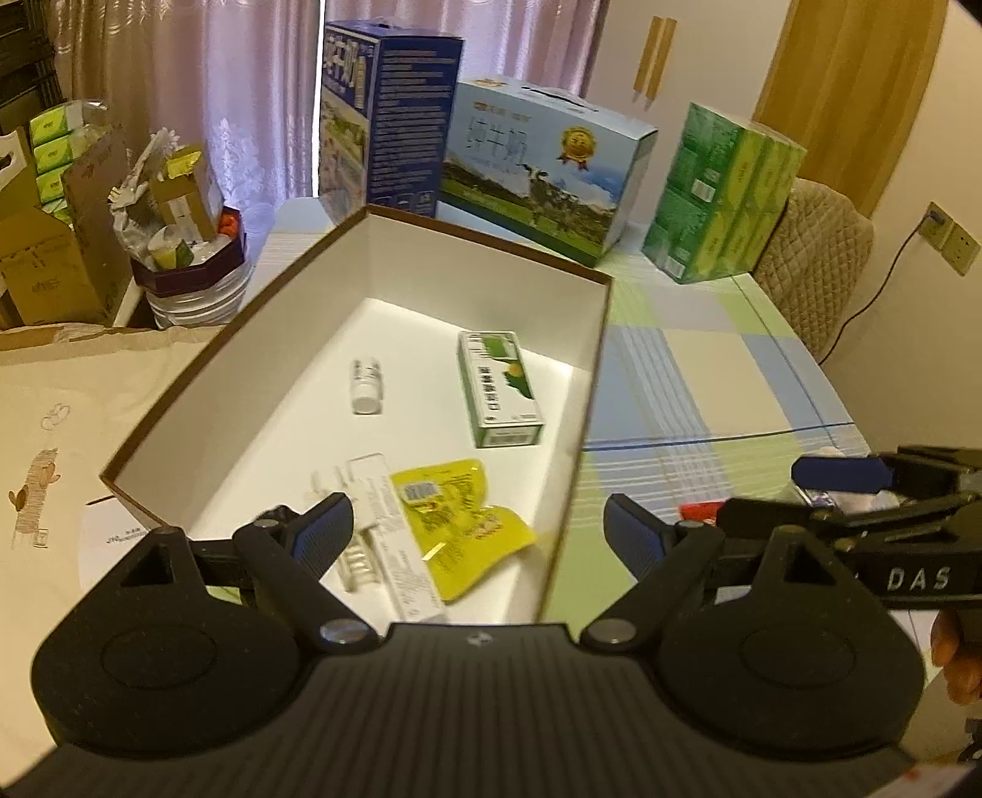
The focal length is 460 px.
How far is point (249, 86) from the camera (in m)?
1.087
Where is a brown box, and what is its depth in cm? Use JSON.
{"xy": [593, 393], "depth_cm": 29.3}
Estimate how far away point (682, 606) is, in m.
0.066
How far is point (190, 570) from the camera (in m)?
0.068
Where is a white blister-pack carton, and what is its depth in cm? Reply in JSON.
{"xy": [393, 541], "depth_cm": 28.2}
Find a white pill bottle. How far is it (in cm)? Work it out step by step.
Location: (367, 385)
Endpoints: (366, 358), (366, 415)
Span in the image = 415 - 358 = 57 px
True span ≈ 5.0 cm
Distance = focal length · true span / span in the image = 460 · 5.0 / 57 = 40.4 cm
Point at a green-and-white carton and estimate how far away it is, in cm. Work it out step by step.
Location: (501, 387)
Endpoints: (466, 394), (528, 382)
Span in the image = √((528 - 466)² + (394 - 382)²) = 63 px
True span ≈ 5.7 cm
Distance = focal length · true span / span in the image = 460 · 5.7 / 63 = 41.6 cm
